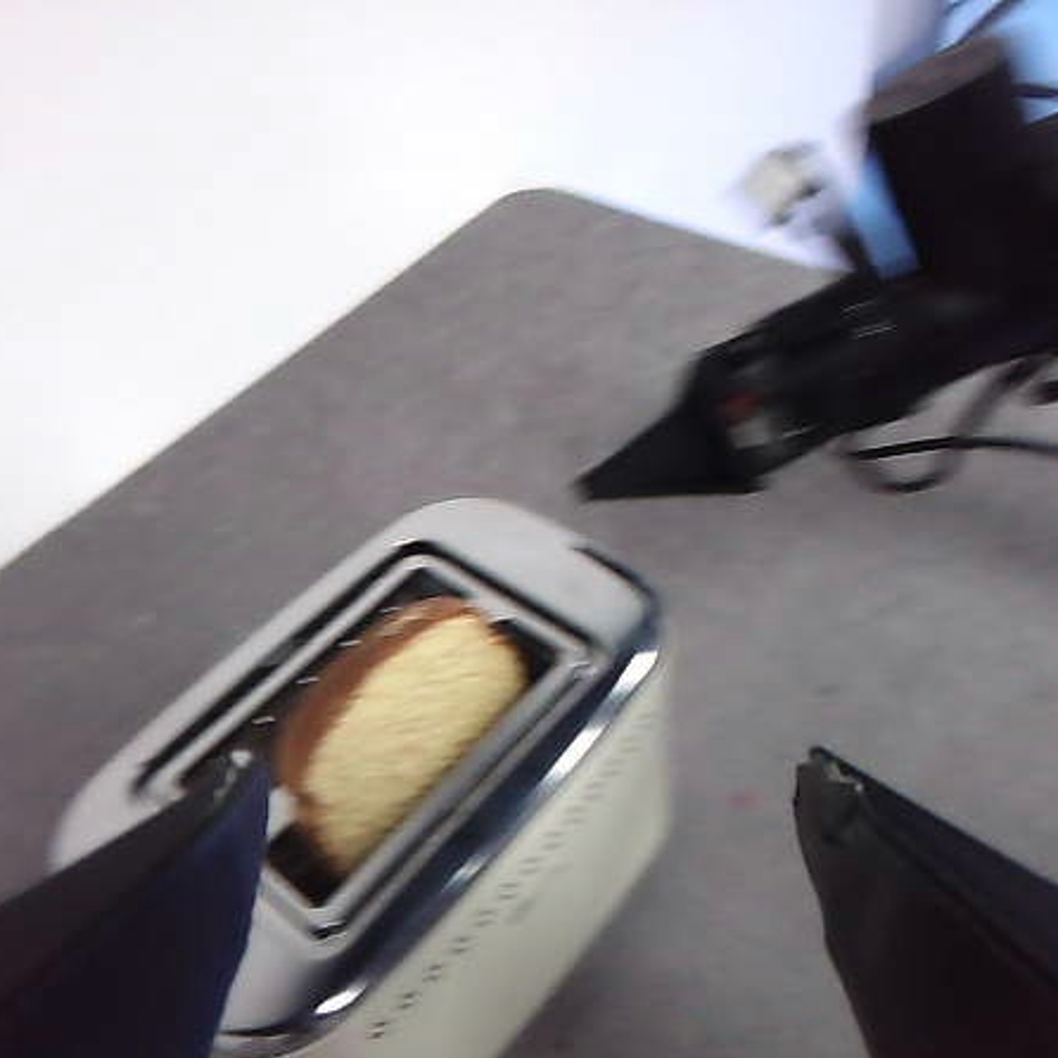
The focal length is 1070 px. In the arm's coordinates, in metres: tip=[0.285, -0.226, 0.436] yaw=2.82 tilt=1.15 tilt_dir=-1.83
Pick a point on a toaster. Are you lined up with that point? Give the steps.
Toaster: at (387, 978)
Where the gripper would land if it went straight down: below the image
Offset right in the image ≈ -0.085 m
Offset up in the image ≈ 0.090 m
Image right, in the arm's axes = (cos(yaw), sin(yaw)) = (cos(2.82), sin(2.82)) = (-0.949, 0.316)
Image up, in the arm's axes = (-sin(yaw), cos(yaw)) = (-0.316, -0.949)
Move = offset right × image right + offset up × image up = -0.085 × (-0.949, 0.316) + 0.090 × (-0.316, -0.949) = (0.052, -0.112) m
Target = tip + move = (0.285, -0.226) + (0.052, -0.112) = (0.337, -0.338) m
Distance to move = √(0.052² + (-0.112)²) = 0.123 m
Lined up (within 0.02 m)? 0.123 ≥ 0.02, so no
